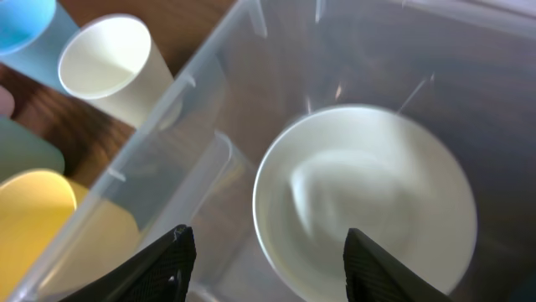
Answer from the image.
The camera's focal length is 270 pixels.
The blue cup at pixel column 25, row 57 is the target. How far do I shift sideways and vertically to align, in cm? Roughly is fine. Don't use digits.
Left twenty centimetres; up five centimetres
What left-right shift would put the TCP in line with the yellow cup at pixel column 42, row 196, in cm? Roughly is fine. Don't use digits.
Left sixteen centimetres
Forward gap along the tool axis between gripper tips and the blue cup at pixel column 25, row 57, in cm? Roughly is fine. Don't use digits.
Sixteen centimetres
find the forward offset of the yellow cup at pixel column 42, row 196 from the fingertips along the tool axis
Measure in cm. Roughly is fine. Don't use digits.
Eight centimetres
